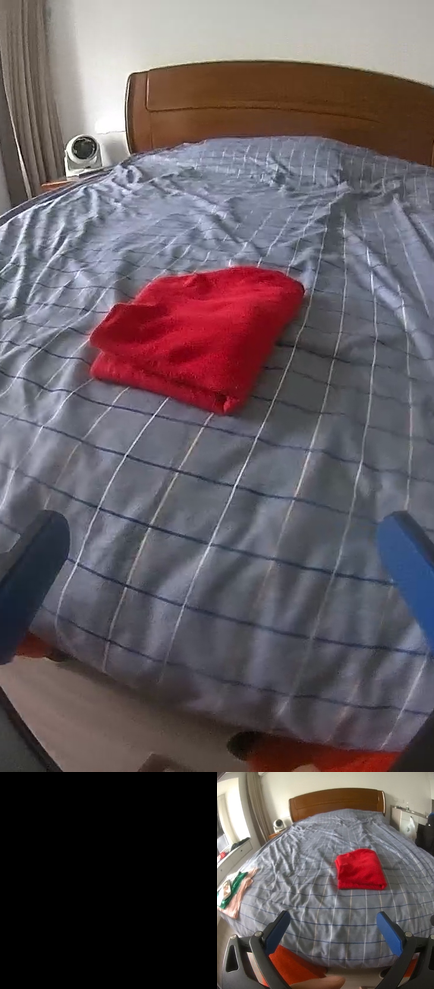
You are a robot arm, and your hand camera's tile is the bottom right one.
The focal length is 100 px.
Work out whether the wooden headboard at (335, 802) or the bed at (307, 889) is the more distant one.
wooden headboard
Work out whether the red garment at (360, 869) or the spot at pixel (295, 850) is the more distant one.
spot at pixel (295, 850)
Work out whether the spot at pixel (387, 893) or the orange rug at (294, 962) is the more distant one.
spot at pixel (387, 893)
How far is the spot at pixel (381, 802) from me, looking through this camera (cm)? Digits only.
120.7
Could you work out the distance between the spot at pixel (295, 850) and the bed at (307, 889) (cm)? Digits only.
38.8
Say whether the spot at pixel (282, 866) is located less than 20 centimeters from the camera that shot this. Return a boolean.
false
